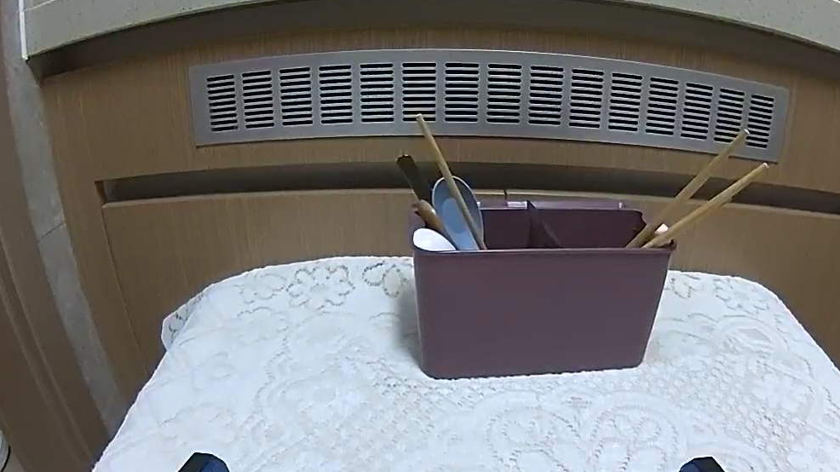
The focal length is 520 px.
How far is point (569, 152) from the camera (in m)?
0.46
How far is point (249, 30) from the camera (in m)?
0.40
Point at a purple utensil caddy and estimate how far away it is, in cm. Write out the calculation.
Position in the image: (513, 307)
Endpoints: (415, 294), (664, 280)
Span in the image = sqrt((664 - 415)^2 + (294 - 280)^2) = 249 px
Actual span ≈ 17.7 cm
Distance = focal length * actual span / span in the image = 520 * 17.7 / 249 = 37.0 cm
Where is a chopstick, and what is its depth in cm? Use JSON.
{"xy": [474, 231], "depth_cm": 37.9}
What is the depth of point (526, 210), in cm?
39.7
